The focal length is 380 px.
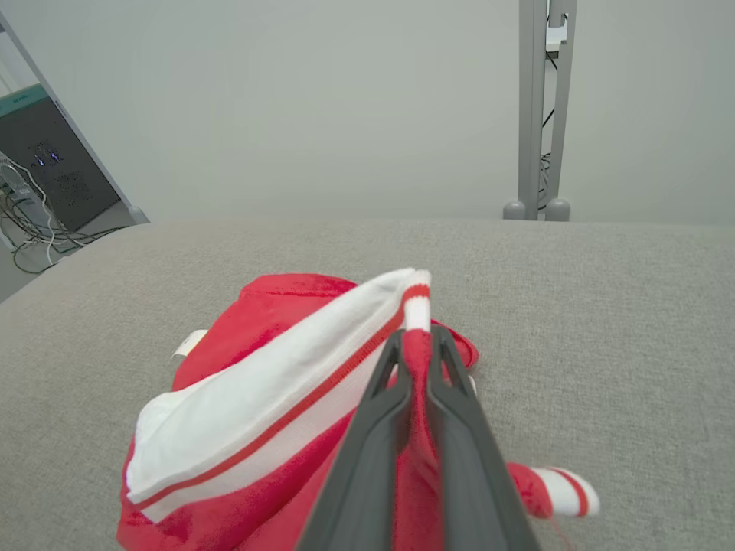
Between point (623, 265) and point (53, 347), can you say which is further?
point (53, 347)

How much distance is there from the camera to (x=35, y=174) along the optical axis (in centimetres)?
165.0

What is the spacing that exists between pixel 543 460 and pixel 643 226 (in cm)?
28.0

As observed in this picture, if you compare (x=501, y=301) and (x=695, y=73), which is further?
(x=695, y=73)

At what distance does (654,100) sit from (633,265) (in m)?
0.353

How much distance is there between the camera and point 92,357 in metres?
0.342

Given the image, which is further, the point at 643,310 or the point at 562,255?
the point at 562,255

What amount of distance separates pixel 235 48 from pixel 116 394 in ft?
1.961

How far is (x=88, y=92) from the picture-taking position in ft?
2.838

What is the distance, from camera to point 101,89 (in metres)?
0.845

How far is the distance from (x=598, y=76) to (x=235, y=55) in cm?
57.1

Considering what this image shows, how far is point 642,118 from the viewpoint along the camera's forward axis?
499mm

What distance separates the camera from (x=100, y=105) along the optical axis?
34.48 inches

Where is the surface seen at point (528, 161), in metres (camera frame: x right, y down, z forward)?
(0.259, -0.186, 0.599)

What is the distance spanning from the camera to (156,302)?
0.389 metres

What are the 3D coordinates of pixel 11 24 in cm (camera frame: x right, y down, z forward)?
(-69.4, -48.9, 81.0)

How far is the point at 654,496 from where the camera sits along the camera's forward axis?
15.0 centimetres

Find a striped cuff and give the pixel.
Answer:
(564, 490)
